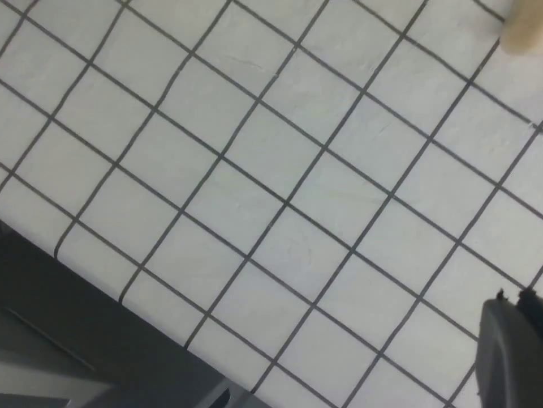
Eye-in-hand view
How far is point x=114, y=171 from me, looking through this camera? 32 centimeters.
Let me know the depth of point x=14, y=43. 32 centimeters.
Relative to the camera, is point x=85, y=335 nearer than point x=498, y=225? No.
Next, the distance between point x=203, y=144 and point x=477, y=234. 17 centimeters.
